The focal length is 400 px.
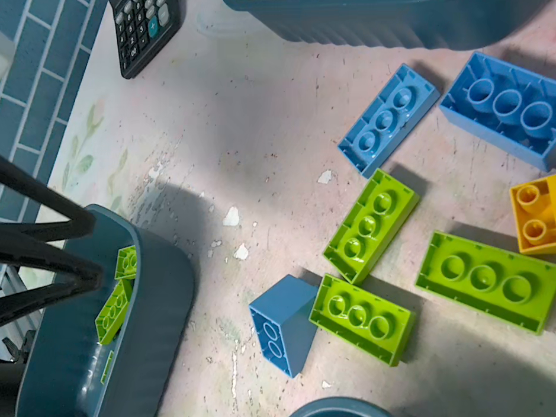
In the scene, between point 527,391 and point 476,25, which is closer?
point 527,391

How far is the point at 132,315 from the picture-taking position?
0.308m

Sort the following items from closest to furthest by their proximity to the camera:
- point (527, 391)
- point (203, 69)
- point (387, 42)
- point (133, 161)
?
point (527, 391) < point (387, 42) < point (203, 69) < point (133, 161)

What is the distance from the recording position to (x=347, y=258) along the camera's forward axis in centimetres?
25.0

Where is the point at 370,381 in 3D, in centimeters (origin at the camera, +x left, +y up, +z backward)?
(-5.6, -9.8, -23.0)

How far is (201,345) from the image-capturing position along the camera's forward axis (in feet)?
1.112

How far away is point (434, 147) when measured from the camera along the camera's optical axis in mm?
247

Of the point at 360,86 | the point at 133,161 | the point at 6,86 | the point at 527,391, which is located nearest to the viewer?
the point at 527,391

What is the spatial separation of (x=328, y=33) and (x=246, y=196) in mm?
134

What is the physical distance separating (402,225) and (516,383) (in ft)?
0.331

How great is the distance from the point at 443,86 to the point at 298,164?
11.4 centimetres

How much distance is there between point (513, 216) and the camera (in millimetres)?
206

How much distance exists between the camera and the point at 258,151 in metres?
0.355

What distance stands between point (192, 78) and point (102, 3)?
1.375 ft

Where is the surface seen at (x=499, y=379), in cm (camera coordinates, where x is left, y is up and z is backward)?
(-11.0, -8.0, -18.7)

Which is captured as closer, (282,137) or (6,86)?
(282,137)

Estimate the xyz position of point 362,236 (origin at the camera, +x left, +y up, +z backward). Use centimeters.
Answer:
(-5.3, -1.8, -24.8)

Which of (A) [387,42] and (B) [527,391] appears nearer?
(B) [527,391]

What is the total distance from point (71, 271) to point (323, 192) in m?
0.170

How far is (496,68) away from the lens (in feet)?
0.714

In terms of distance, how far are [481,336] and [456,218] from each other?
0.062 metres

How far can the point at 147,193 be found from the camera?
18.47 inches

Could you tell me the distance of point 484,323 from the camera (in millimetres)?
199
